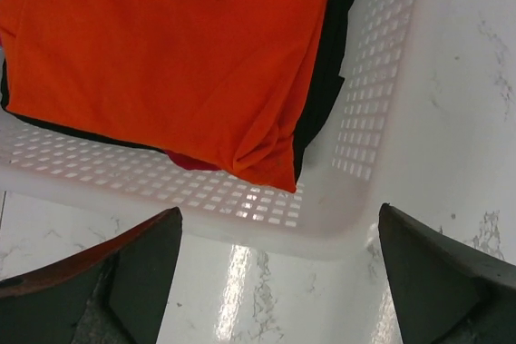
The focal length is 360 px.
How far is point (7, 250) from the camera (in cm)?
33.8
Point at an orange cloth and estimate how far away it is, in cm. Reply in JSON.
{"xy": [181, 52], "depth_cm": 25.0}
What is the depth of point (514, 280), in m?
0.075
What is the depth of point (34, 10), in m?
0.248
